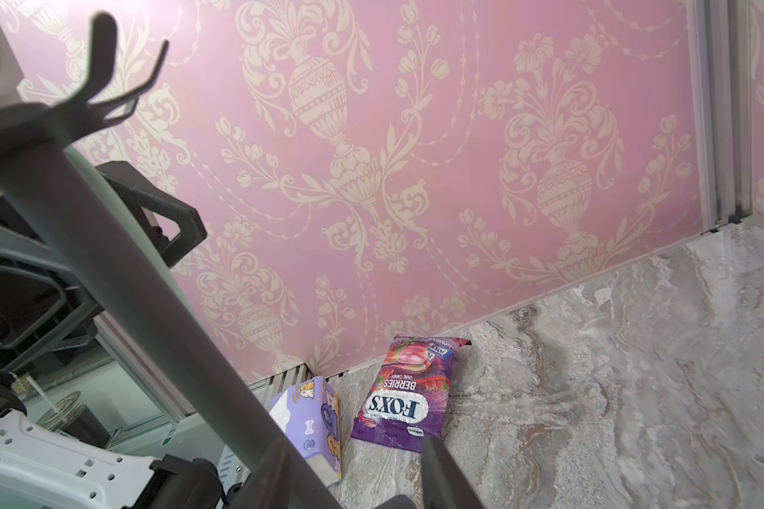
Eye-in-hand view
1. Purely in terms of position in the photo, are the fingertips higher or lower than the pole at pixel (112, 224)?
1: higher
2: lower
2
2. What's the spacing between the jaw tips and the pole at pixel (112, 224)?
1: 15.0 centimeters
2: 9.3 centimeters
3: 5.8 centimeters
2
